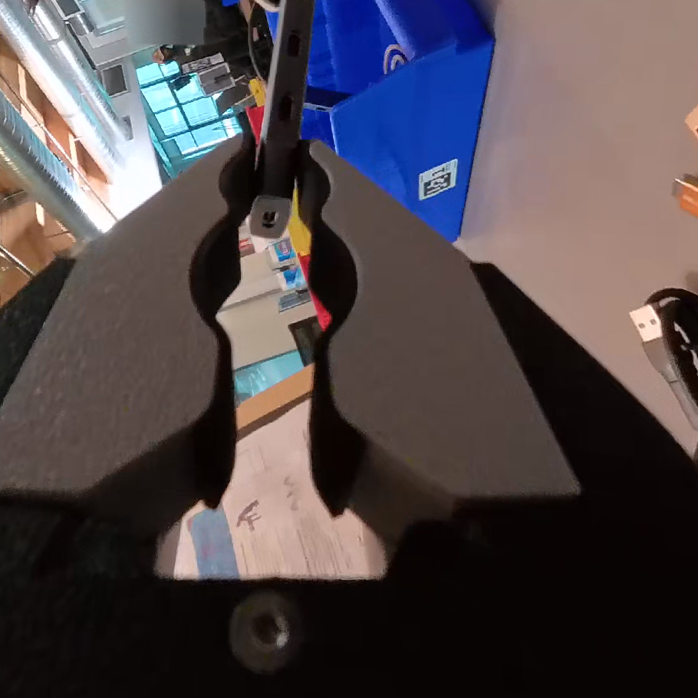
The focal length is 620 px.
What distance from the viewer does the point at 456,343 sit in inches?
3.39

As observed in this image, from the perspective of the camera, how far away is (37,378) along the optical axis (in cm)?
7.5

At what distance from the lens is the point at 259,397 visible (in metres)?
0.677

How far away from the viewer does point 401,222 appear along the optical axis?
0.344 ft

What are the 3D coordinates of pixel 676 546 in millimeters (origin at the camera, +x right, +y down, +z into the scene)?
(31, 17, 70)

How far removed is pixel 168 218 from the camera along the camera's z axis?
0.100m

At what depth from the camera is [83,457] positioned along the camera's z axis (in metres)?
0.069

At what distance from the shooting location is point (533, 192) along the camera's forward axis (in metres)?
0.376

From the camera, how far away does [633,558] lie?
6.9 centimetres

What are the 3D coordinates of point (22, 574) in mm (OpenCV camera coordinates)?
(-31, 20, 60)

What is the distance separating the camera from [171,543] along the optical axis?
69.2cm

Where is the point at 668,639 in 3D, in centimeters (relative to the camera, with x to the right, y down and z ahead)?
(2.6, 2.3, 6.4)
